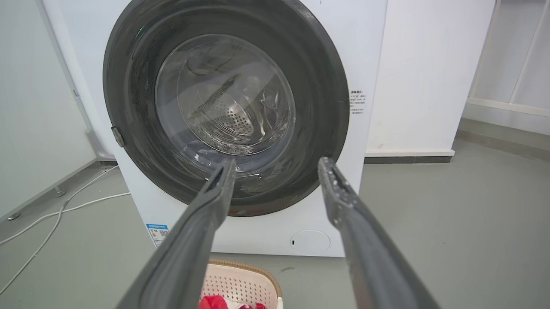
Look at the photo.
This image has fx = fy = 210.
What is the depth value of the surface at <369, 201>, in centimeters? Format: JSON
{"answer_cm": 89.7}
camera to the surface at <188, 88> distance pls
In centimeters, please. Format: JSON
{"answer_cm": 46.5}
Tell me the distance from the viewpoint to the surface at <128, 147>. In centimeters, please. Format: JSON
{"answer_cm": 47.6}
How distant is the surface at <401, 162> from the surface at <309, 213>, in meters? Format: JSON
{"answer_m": 0.824}
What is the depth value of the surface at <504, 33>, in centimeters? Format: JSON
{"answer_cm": 92.9}
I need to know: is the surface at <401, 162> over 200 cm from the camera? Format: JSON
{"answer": false}
